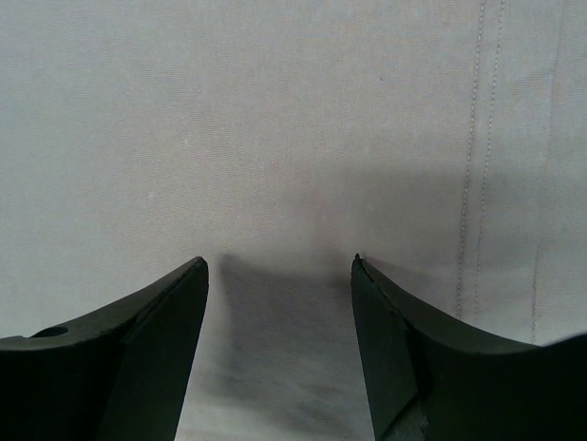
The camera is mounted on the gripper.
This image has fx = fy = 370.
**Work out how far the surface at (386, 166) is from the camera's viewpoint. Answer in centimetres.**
14.7cm

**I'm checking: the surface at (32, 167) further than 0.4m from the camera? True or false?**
False

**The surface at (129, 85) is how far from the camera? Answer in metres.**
0.164m

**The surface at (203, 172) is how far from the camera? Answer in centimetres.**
16.1cm

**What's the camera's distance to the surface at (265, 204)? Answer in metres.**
0.158m

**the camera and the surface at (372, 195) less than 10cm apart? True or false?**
False

